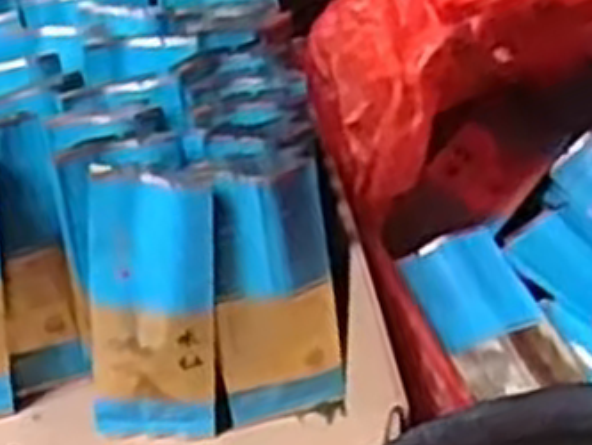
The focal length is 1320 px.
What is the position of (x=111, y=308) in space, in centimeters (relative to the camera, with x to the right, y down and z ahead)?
(-8.0, 3.8, 57.2)

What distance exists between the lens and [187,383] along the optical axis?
0.58 m

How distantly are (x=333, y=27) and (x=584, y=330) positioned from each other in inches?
7.65

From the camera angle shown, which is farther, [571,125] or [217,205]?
[571,125]

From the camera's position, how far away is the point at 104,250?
0.56 metres

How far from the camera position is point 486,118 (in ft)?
2.43

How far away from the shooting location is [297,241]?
0.56m

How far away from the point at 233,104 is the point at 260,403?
0.14 m

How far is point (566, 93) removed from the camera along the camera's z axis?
2.390ft

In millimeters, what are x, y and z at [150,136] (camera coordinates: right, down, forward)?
(-63, -37, 573)

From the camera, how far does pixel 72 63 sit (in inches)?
24.39

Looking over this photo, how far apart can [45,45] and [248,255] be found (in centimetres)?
15.6

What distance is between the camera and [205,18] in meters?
0.63

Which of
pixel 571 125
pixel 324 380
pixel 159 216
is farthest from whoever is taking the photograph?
pixel 571 125

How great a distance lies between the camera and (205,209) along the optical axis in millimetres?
549

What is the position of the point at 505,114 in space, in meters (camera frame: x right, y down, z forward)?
(0.117, -0.060, 0.740)

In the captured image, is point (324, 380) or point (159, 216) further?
point (324, 380)

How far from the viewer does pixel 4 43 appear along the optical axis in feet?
2.08

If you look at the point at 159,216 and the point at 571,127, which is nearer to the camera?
the point at 159,216

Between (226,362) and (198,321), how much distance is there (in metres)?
0.03

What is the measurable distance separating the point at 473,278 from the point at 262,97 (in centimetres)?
13.7

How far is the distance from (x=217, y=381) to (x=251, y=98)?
0.13 m

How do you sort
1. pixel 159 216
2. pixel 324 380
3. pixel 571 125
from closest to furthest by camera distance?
pixel 159 216, pixel 324 380, pixel 571 125
